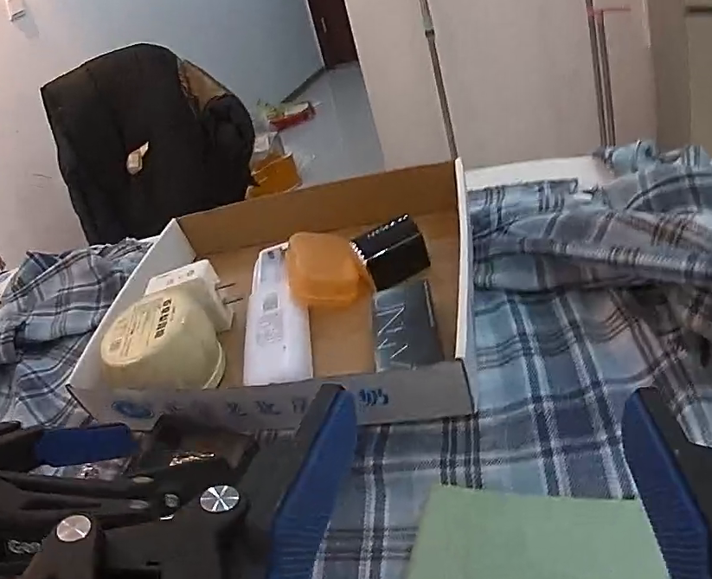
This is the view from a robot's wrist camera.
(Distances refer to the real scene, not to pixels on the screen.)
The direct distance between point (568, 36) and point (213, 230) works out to 4.6 ft.
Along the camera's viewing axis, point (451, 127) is 5.5 ft out.
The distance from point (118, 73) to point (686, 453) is 5.4 ft.
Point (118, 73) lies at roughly 4.5 ft from the camera.
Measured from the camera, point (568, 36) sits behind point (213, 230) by 3.2 ft.
